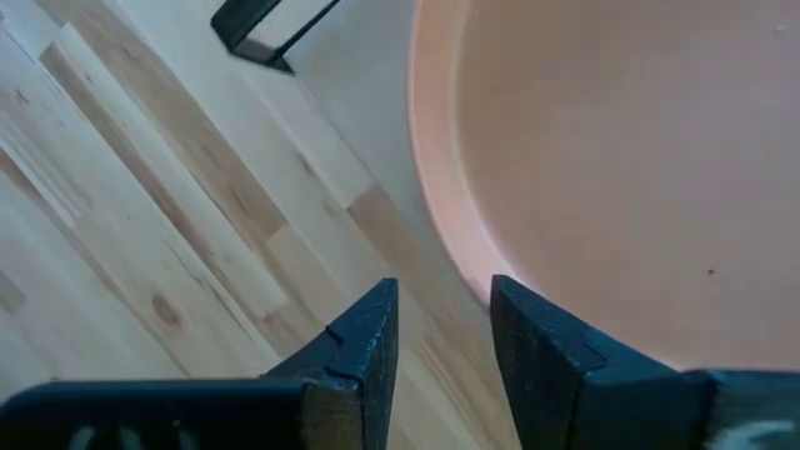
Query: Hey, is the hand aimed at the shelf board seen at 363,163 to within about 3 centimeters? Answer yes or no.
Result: No.
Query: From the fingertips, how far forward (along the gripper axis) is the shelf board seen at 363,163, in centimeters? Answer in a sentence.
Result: It's 20.5 centimeters.
